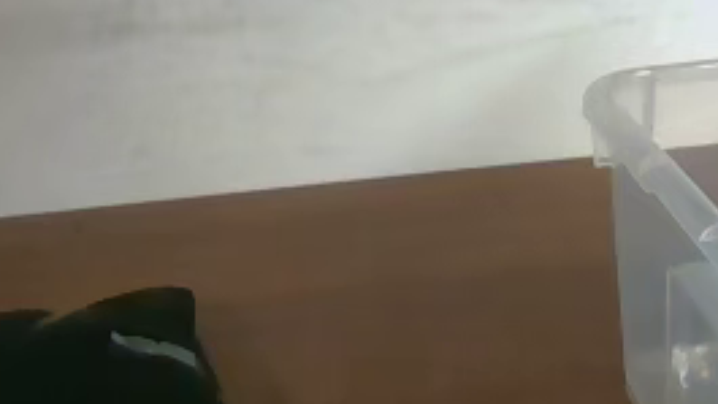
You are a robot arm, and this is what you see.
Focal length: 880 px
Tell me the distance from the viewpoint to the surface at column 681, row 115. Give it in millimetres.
342 millimeters
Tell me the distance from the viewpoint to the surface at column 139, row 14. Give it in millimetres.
601 millimeters
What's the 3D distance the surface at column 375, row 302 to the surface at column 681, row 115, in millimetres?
201 millimeters
